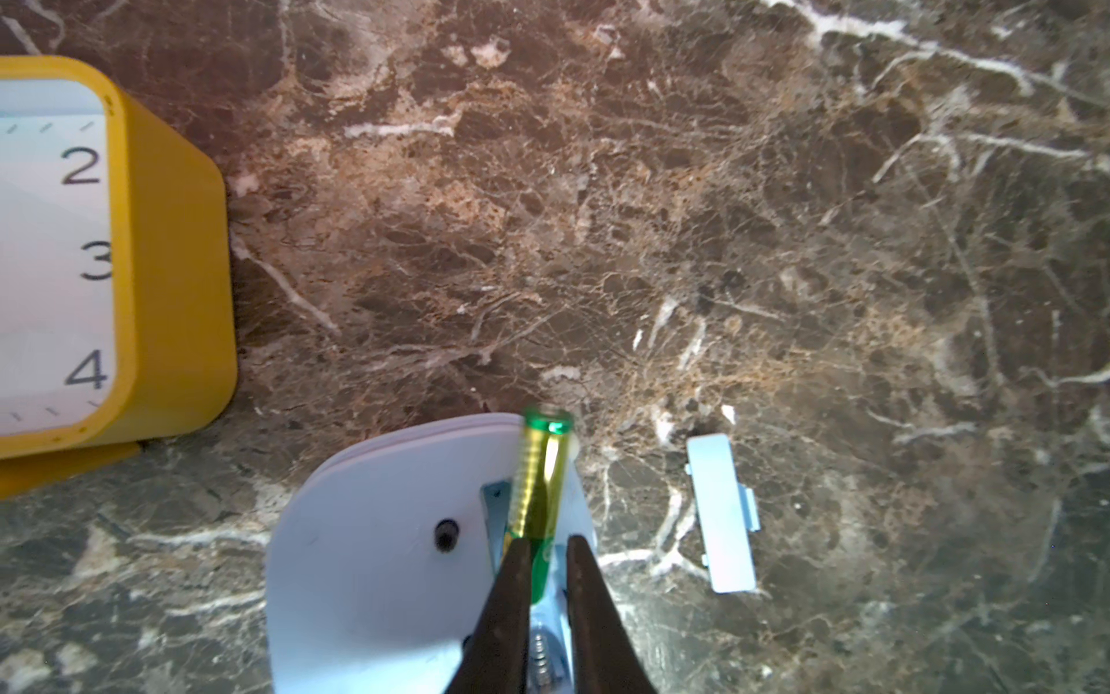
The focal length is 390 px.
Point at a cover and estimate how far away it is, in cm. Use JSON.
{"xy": [721, 512], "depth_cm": 15.8}
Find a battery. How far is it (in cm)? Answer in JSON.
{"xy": [536, 480], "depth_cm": 9.9}
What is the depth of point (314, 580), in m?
0.101
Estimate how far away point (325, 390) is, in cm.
14.3
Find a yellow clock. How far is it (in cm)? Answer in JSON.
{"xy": [174, 270], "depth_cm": 11.5}
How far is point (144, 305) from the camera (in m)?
0.103
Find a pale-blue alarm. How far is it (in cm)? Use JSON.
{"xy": [372, 541], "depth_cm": 10.4}
